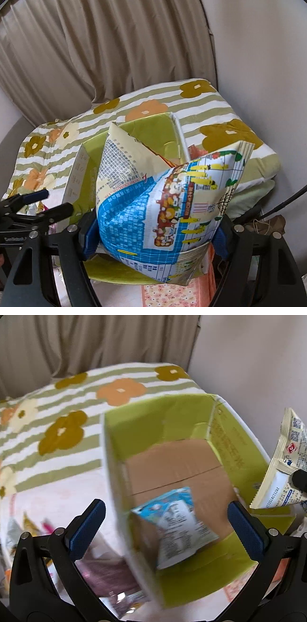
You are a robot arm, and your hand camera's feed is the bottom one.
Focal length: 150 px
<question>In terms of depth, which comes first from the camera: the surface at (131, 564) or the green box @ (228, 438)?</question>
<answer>The surface at (131, 564).</answer>
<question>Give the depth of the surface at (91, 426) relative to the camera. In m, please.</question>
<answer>0.659 metres.</answer>
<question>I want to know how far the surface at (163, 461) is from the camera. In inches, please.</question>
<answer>13.7 inches.</answer>
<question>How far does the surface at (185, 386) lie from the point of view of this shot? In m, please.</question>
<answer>0.834 metres.</answer>
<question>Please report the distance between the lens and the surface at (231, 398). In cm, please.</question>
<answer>80.7 centimetres.</answer>
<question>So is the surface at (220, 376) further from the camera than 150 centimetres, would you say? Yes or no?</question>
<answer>No.</answer>
